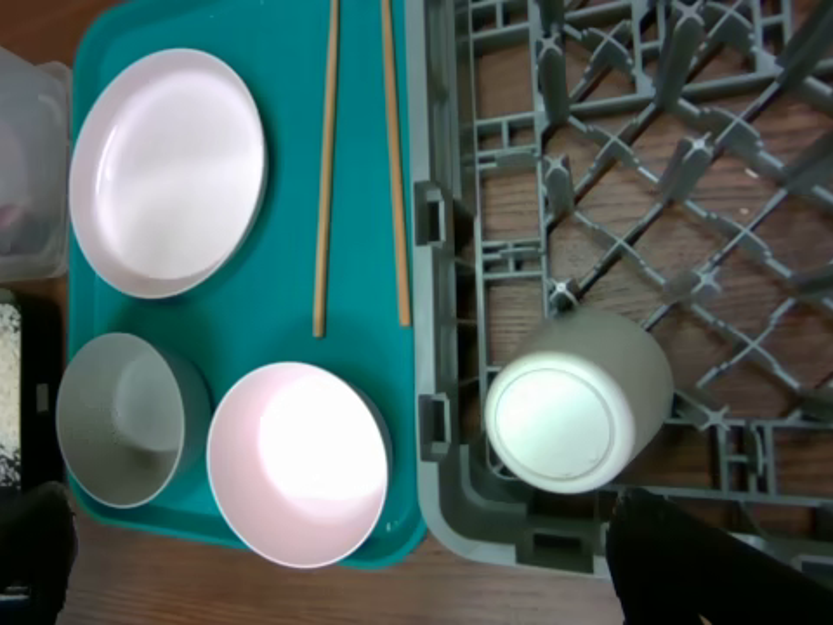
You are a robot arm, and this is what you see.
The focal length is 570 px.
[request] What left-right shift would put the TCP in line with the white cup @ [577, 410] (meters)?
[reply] About 0.088 m right.
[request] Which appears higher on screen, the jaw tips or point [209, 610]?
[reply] In the photo, the jaw tips appear higher than point [209, 610].
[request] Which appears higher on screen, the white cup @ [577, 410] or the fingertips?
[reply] The white cup @ [577, 410] is higher in the image.
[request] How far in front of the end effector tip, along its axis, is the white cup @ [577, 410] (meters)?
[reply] That'd be 0.104 m.
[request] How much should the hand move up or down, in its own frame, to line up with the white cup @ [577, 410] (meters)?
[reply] You'd move 0.050 m down.
